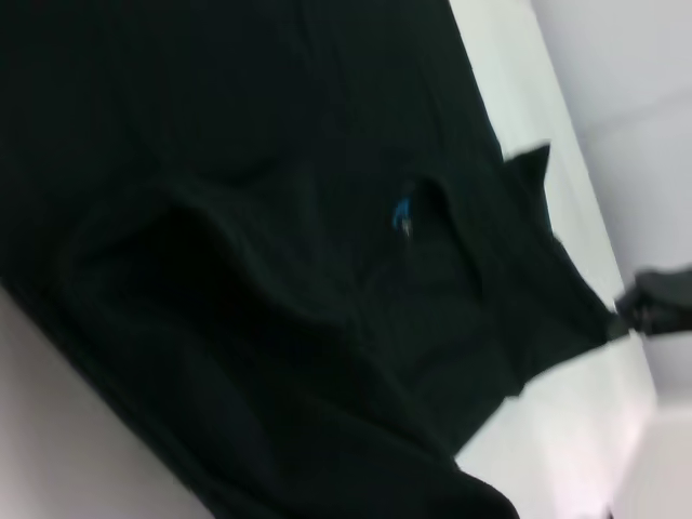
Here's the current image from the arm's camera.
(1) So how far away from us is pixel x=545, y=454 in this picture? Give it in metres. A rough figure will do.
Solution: 0.49
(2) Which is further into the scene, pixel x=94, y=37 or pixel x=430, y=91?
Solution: pixel x=430, y=91
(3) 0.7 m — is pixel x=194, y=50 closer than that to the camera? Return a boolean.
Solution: True
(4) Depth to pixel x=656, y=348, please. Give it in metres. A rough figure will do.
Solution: 0.91
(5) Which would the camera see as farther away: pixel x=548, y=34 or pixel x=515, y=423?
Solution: pixel x=548, y=34
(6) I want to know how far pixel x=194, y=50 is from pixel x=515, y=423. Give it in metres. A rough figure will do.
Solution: 0.33
